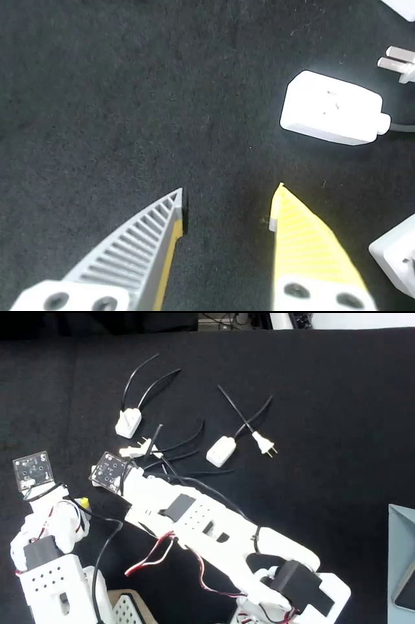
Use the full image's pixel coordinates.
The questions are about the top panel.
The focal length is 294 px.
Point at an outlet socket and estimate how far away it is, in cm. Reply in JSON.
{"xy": [334, 107], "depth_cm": 15.5}
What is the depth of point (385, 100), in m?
0.175
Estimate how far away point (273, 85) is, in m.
0.179
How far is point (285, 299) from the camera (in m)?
0.072
